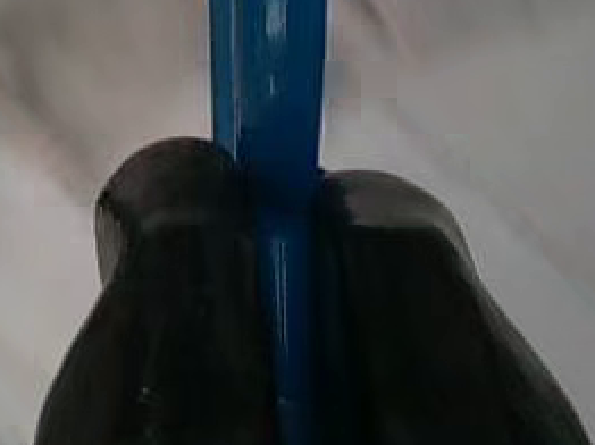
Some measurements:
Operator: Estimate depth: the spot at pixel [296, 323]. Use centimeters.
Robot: Estimated at 8.3 centimeters.
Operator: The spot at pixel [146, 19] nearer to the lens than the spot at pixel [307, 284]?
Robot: no
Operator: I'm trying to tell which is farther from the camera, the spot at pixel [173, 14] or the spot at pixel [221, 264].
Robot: That would be the spot at pixel [173, 14].
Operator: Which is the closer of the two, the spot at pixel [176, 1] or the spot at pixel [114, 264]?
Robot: Going with the spot at pixel [114, 264].
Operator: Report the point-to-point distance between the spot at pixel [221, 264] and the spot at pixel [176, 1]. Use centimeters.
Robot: Estimated: 76.1 centimeters.
